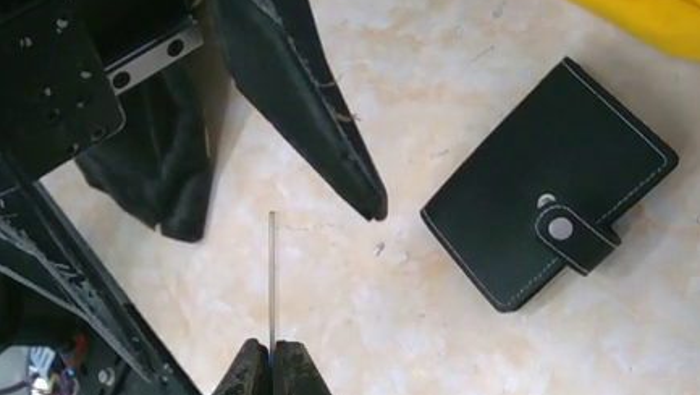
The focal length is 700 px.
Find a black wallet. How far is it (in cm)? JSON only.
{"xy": [552, 185], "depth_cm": 32.4}
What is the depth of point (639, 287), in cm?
30.7
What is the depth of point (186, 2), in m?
0.214
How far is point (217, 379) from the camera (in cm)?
49.2
